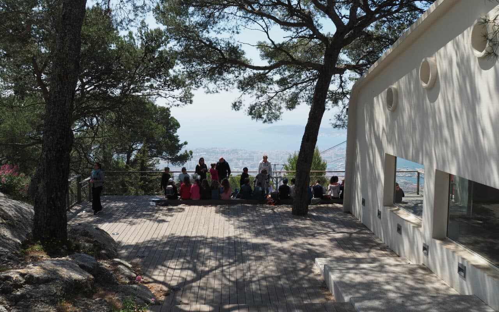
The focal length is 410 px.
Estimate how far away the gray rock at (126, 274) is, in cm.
627.3
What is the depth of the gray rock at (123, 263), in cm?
693.4
